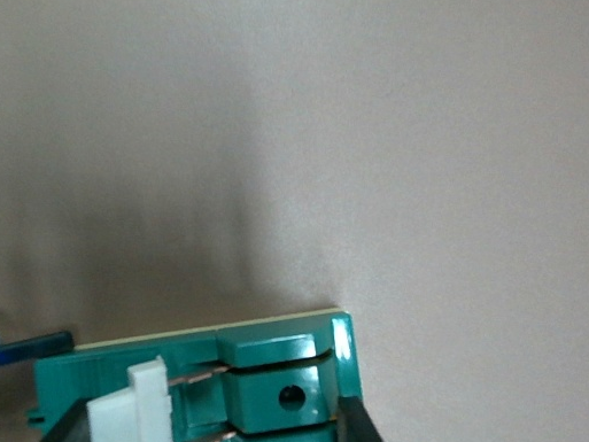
Query: What is the distance that the fingertips are from the load switch at (277,398)?
Result: 3.1 cm
Query: What is the distance that the fingertips are from the white block at (133,419)?
Result: 3.6 cm
